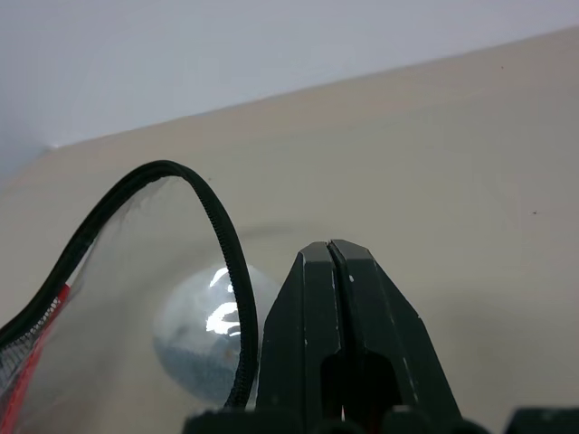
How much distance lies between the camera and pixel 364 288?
0.070 meters

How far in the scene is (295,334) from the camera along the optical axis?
62 millimetres

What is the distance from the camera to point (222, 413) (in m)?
0.051

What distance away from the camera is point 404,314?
2.60 inches

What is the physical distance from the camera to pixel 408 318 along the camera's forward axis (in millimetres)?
65

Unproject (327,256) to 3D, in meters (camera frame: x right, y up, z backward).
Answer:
(0.009, -0.009, -0.081)

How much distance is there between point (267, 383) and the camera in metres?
0.057

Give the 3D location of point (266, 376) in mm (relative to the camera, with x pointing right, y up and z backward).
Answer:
(-3, -26, -58)

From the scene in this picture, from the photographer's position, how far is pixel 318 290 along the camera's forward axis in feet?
0.230

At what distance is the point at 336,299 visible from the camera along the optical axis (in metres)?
0.069

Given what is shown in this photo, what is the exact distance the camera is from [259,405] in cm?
5.5
